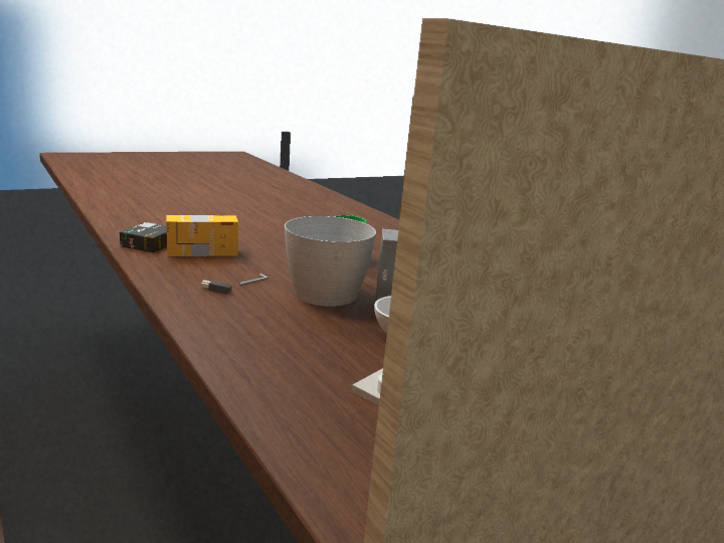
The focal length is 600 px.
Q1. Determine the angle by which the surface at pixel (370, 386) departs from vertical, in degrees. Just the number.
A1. 89

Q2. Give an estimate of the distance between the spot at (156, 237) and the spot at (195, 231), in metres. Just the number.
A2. 0.081

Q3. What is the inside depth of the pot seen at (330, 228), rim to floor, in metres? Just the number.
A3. 0.109

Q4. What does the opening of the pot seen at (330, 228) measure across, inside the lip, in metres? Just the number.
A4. 0.146

